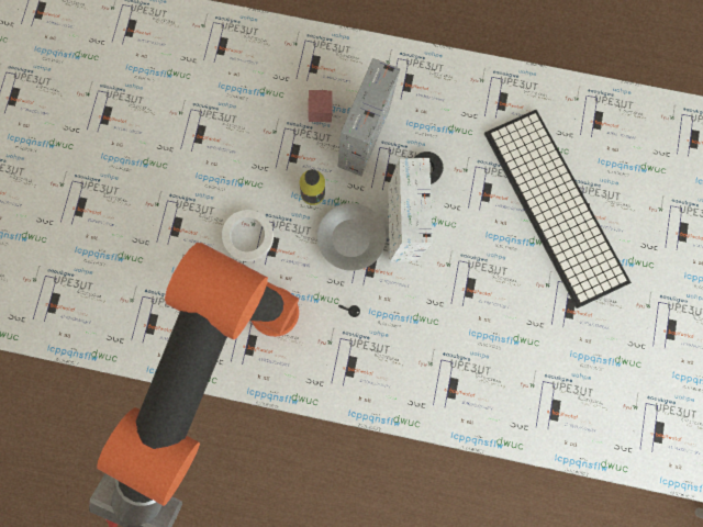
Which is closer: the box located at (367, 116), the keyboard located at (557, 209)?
The box
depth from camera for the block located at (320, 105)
1.40 meters
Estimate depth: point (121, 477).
0.70 meters
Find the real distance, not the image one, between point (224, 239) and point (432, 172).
0.48 meters
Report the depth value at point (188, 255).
0.68 meters
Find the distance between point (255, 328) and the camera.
1.36 meters
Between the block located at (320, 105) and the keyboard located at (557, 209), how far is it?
0.56 meters
